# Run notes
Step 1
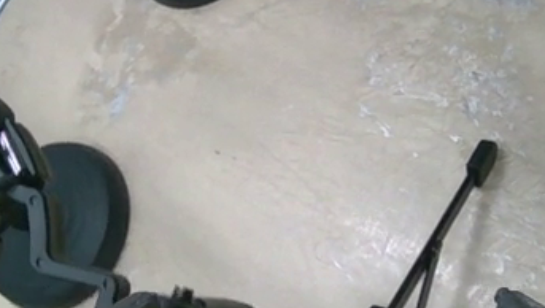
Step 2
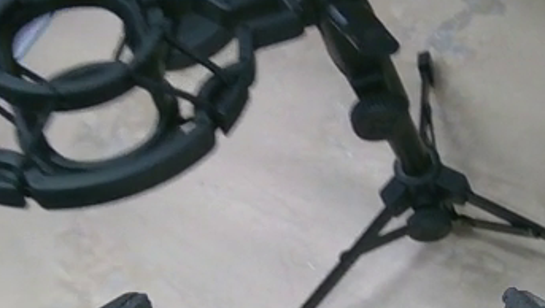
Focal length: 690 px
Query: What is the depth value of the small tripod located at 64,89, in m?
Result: 0.189 m
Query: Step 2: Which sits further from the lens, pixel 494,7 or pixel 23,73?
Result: pixel 494,7
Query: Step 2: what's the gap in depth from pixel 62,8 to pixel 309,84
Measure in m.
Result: 0.250 m
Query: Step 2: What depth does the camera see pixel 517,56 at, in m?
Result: 0.413 m
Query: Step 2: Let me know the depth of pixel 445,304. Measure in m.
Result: 0.355 m
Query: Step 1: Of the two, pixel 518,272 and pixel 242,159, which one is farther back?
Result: pixel 242,159
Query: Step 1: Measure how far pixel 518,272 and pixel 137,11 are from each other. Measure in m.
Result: 0.305 m
